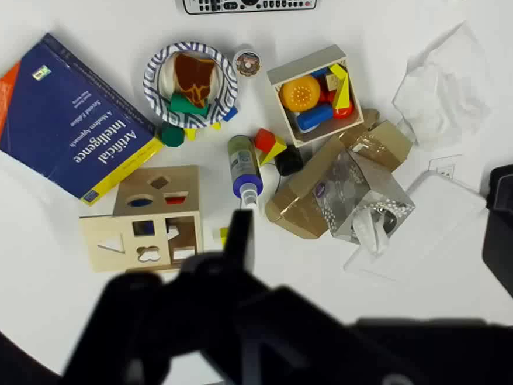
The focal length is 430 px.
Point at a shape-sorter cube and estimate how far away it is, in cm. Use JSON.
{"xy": [184, 182], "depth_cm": 75.5}
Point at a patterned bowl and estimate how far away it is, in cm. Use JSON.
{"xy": [155, 75], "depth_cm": 66.2}
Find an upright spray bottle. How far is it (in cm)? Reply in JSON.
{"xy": [243, 165], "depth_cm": 71.0}
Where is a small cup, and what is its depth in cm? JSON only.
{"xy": [249, 62], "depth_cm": 69.2}
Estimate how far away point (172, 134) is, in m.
0.721
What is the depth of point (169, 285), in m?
0.115
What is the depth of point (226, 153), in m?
0.815
